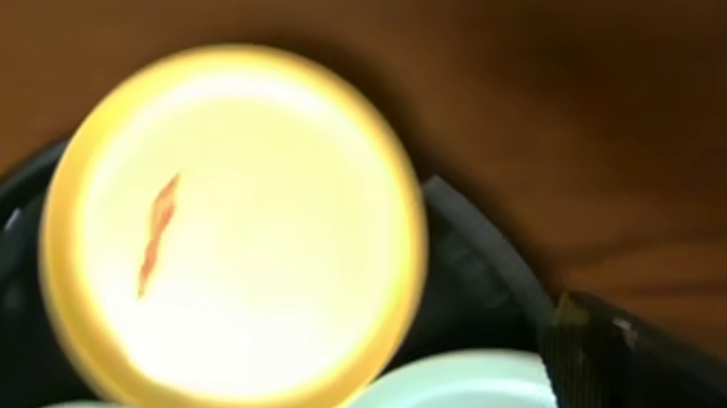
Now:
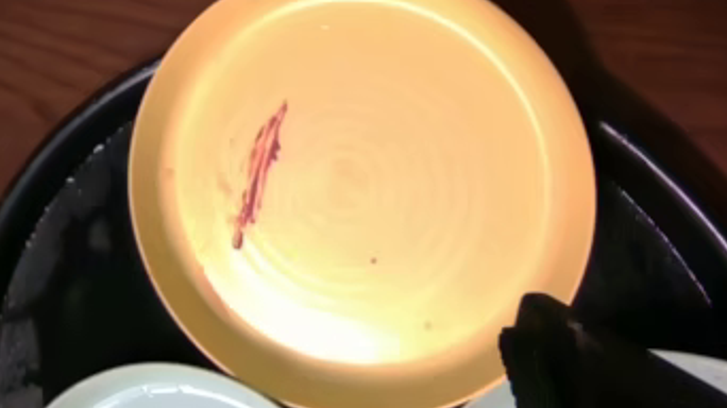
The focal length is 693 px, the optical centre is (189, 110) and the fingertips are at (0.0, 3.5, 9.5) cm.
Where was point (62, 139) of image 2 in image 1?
out of view
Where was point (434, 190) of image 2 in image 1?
[302, 241]
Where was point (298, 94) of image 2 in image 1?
[192, 164]
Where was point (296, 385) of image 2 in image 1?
out of view
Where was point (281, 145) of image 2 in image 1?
[176, 207]
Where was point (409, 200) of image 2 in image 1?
[282, 251]
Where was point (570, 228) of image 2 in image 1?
[407, 265]
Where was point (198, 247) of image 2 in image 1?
[106, 297]
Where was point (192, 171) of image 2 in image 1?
[99, 230]
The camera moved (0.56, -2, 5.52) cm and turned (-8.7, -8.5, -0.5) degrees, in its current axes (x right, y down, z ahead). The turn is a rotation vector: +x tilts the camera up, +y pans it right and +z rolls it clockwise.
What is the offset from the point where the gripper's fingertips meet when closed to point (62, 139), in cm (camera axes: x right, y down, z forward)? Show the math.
In image 1: out of view, so can't triangulate
Estimated depth ≈ 34.7 cm
Right of the camera = (x - centre x) · depth / focal length = (62 - 189) · 34.7 / 693 = -6.4 cm
Down from the camera = (y - centre y) · depth / focal length = (139 - 110) · 34.7 / 693 = 1.5 cm
From the fingertips = (right, down, depth) - fingertips = (-6.4, 1.5, 34.7) - (0.0, 3.5, 9.5) = (-6.4, -2.0, 25.2) cm
Between the fingers? no
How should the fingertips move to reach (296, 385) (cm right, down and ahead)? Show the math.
In image 1: out of view, so can't triangulate
Estimated depth ≈ 29.3 cm
Right of the camera = (x - centre x) · depth / focal length = (296 - 189) · 29.3 / 693 = 4.5 cm
Down from the camera = (y - centre y) · depth / focal length = (385 - 110) · 29.3 / 693 = 11.6 cm
From the fingertips = (right, down, depth) - fingertips = (4.5, 11.6, 29.3) - (0.0, 3.5, 9.5) = (4.5, 8.1, 19.8) cm
Between the fingers? no
